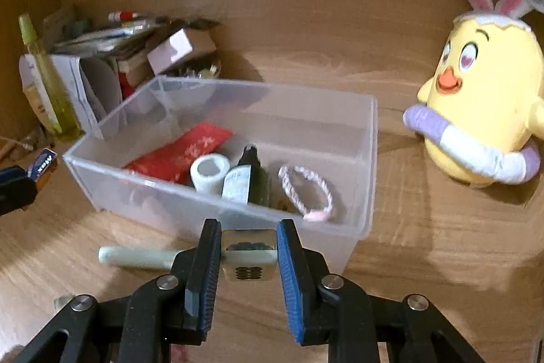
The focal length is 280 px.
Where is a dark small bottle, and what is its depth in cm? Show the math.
Pixel: (247, 182)
Edge pixels: (228, 172), (267, 176)
Apparent size = √((267 − 228)² + (176 − 172)²) = 39 px
True size ≈ 3.4 cm
Depth = focal length × true size ÷ apparent size = 280 × 3.4 ÷ 39 = 24.4 cm
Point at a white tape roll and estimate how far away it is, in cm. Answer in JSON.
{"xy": [209, 170], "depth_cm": 27.4}
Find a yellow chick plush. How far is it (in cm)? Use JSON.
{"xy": [478, 112], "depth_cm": 17.6}
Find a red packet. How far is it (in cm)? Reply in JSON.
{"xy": [171, 162], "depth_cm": 28.9}
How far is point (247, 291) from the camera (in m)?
0.197
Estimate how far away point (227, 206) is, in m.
0.170
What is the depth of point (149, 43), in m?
0.346
